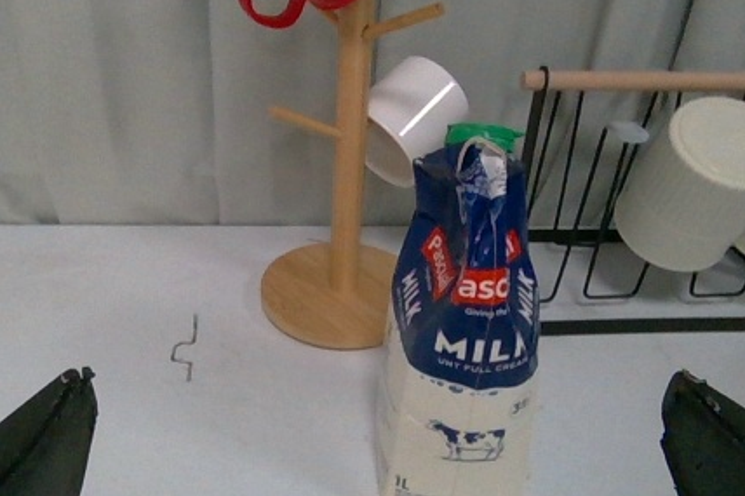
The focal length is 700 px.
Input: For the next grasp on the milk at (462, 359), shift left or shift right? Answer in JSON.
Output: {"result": "right"}
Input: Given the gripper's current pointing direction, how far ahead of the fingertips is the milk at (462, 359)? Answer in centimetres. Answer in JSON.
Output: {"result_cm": 15.0}
